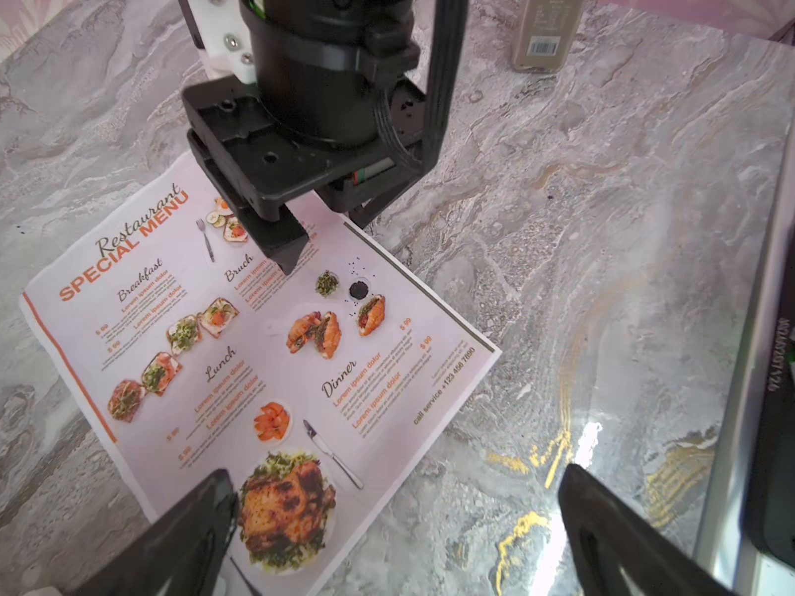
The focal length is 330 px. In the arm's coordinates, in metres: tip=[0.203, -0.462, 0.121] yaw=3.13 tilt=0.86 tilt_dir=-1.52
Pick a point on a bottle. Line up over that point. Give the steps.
Bottle: pixel (540, 30)
Spot straight below the gripper: (410, 460)
Offset right in the image ≈ 0.106 m
Offset up in the image ≈ 0.285 m
Image right, in the arm's axes = (cos(yaw), sin(yaw)) = (cos(3.13), sin(3.13)) = (-1.000, 0.012)
Image up, in the arm's axes = (-sin(yaw), cos(yaw)) = (-0.012, -1.000)
Move = offset right · image right + offset up · image up = 0.106 · (-1.000, 0.012) + 0.285 · (-0.012, -1.000) = (-0.109, -0.284) m
Target = tip + move = (0.203, -0.462) + (-0.109, -0.284) = (0.094, -0.746) m
Distance to move = √((-0.109)² + (-0.284)²) = 0.304 m
Lined up to begin with (within 0.02 m)? 0.304 ≥ 0.02, so no
